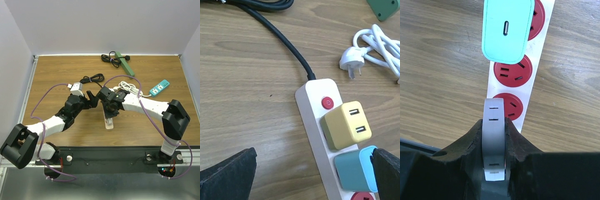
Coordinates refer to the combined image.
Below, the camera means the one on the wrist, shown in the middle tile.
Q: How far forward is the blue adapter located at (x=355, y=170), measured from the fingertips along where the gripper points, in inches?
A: 0.8 in
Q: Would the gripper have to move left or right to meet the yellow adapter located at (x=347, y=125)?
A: right
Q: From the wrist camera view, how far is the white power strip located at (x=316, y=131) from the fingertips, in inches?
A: 4.0 in
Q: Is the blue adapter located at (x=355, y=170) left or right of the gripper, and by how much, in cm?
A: 3.7 cm to the right
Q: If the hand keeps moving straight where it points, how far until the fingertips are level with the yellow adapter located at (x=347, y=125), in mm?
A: 52 mm
